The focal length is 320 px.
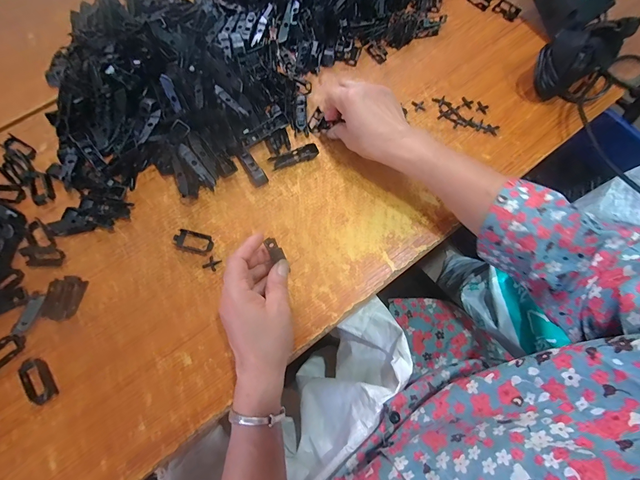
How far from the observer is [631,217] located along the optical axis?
49.2 cm

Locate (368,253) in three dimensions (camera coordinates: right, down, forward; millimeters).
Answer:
(60, 17, 394)

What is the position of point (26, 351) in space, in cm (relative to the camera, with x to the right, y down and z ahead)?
(-33.1, 12.6, 35.7)

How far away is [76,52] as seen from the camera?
47.6cm

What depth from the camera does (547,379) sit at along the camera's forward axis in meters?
0.250

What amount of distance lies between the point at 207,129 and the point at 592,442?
478 millimetres

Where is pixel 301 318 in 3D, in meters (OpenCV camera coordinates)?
(-0.022, 0.093, 0.370)

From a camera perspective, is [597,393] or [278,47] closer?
[597,393]

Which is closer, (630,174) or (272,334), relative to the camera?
(272,334)

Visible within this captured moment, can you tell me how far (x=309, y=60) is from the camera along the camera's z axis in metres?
0.477

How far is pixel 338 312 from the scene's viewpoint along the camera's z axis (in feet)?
1.218

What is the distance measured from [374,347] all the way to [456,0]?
0.581 metres

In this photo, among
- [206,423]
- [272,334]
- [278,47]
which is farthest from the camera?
[278,47]

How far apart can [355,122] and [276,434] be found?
33.7 centimetres

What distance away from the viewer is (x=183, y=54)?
44.8 cm

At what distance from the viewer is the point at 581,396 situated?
22.9 centimetres

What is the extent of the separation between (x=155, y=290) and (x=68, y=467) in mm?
191

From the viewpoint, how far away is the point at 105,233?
407 mm

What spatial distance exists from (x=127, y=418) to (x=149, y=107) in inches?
14.93

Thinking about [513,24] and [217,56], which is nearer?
[217,56]

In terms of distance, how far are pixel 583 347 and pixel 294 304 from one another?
26.7 centimetres

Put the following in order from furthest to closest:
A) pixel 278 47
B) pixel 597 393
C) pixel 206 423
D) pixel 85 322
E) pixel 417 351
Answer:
pixel 278 47, pixel 417 351, pixel 85 322, pixel 206 423, pixel 597 393

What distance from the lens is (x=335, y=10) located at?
47.3cm
